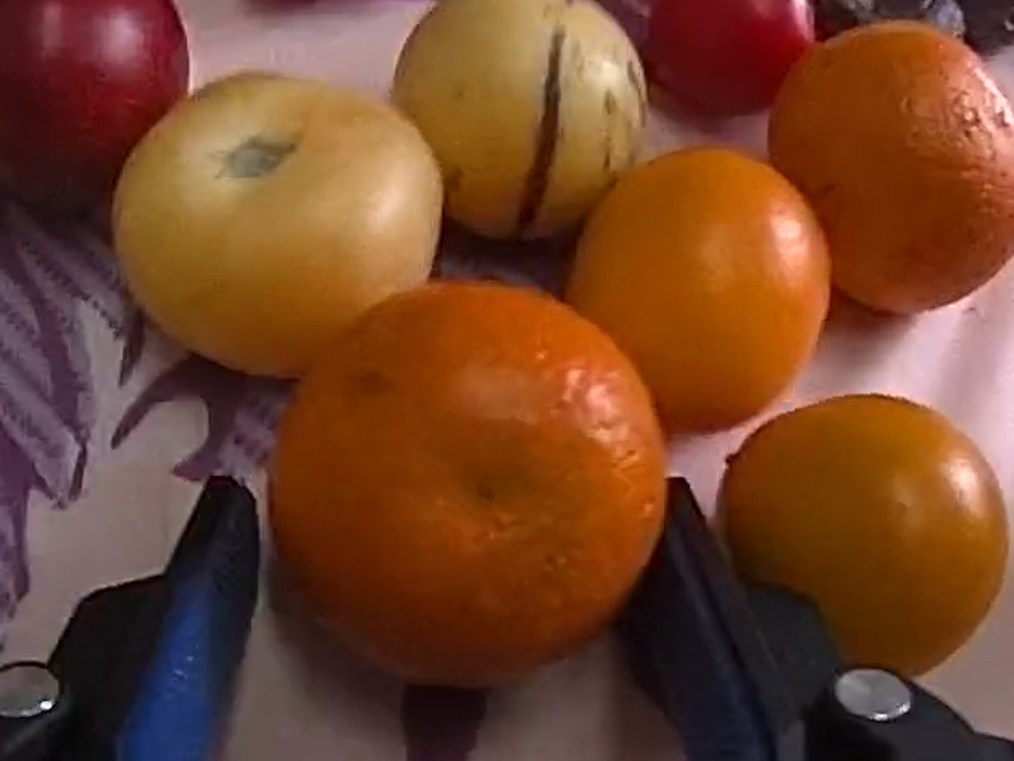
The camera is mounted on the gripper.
If a bug swapped left and right in a detector, which object would it wrongly call the right one, the yellow fruit located at (516, 74) or the smaller red tomato located at (731, 24)?
The yellow fruit.
Would cropping away the left half of the photo leave the smaller red tomato located at (731, 24) in it?
Yes.
After turning the picture upside down, would the little orange located at (471, 453) end up nearer the bottom edge than the smaller red tomato located at (731, 24)?
No.
If the smaller red tomato located at (731, 24) were perfectly sharp in this shot, would any blur on the little orange located at (471, 453) come from it being behind the focus or in front of the focus?
In front of the focus.
Calling sorted(objects, key=lambda o: o.y) on pixel coordinates with y pointing down, which is last, the smaller red tomato located at (731, 24) or the little orange located at (471, 453)?
The little orange.
